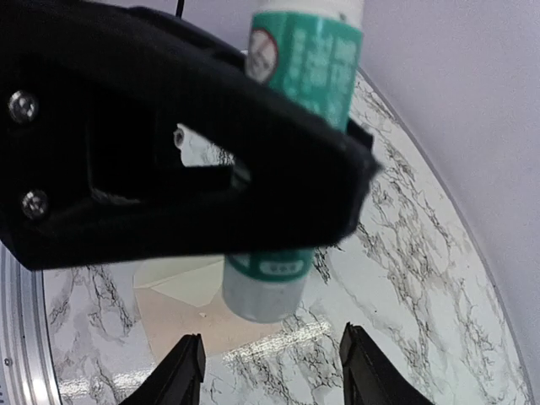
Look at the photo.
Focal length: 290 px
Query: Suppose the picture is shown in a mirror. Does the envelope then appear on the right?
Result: yes
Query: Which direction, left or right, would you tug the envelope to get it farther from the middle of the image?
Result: left
